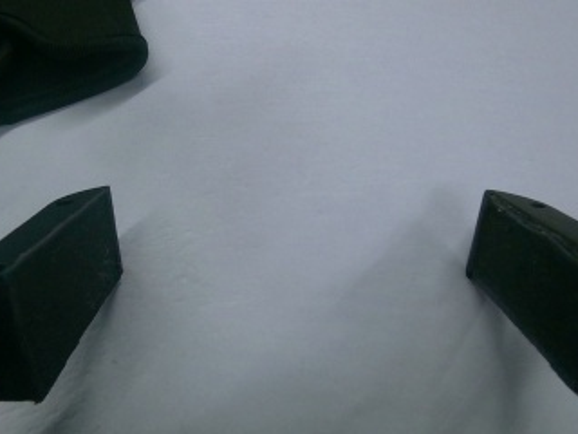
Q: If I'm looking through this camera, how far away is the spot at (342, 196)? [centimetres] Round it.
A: ~11 centimetres
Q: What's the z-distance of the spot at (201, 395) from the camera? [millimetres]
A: ~87 millimetres
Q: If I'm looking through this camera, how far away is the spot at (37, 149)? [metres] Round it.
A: ~0.11 metres
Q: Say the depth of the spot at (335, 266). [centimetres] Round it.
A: ~10 centimetres
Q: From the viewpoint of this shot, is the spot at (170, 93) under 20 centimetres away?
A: Yes
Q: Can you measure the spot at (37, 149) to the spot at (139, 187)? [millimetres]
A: ~34 millimetres
